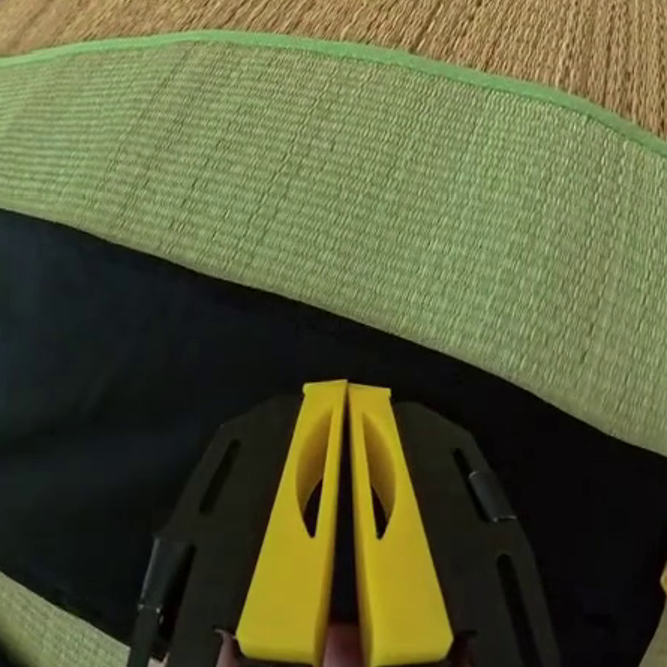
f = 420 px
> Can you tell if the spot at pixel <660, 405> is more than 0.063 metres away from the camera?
yes
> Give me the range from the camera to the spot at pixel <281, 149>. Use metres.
The depth is 0.188 metres.
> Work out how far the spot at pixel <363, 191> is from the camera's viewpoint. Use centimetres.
I'd estimate 17.7 centimetres.
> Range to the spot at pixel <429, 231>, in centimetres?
16.8 centimetres from the camera.
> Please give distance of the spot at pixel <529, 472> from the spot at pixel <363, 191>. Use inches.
5.1 inches
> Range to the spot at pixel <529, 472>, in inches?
It's 5.2 inches away.
